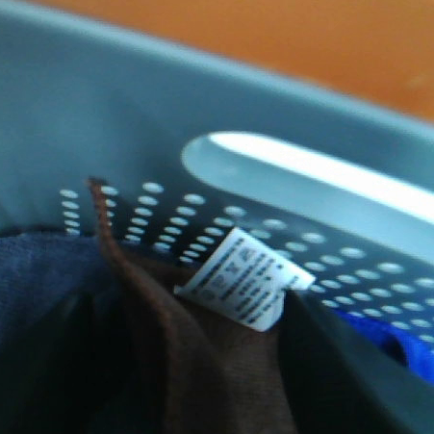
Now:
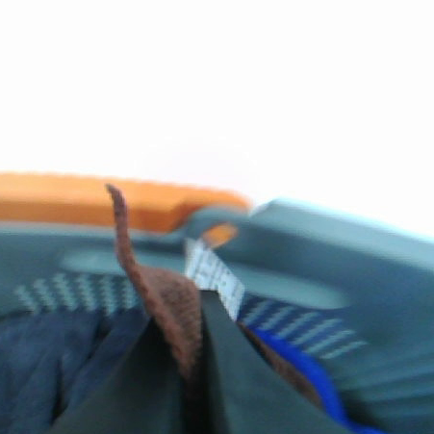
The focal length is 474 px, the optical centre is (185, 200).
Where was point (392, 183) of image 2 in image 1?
out of view
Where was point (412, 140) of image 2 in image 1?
out of view
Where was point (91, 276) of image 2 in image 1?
[216, 197]
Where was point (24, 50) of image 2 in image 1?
out of view
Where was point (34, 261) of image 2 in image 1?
[136, 139]
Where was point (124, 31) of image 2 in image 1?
out of view
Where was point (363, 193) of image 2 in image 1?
out of view
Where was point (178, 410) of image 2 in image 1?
on the gripper
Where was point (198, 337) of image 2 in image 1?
on the gripper
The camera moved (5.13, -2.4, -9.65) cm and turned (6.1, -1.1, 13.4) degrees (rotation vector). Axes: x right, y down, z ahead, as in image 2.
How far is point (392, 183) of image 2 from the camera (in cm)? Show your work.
Same point in image 1: out of view, so can't triangulate
Depth ≈ 37.4 cm
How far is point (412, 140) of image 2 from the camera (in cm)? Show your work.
Same point in image 1: out of view, so can't triangulate
Depth ≈ 38.9 cm
